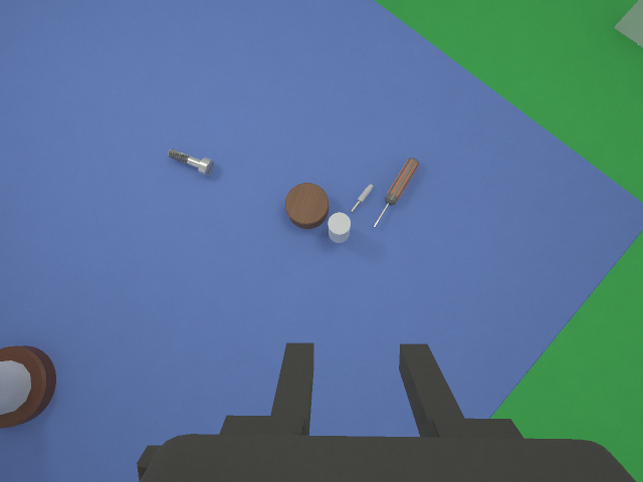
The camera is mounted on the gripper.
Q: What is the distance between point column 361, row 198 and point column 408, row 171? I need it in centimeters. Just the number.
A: 6.8
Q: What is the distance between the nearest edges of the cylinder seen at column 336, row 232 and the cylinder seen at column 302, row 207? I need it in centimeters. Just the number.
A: 1.1
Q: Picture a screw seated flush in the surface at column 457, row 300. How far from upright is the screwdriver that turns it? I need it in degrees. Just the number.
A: 0
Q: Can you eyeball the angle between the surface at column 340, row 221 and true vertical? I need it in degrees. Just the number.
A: 90
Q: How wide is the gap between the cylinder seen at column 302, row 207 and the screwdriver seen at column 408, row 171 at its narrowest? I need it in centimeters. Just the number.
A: 5.9
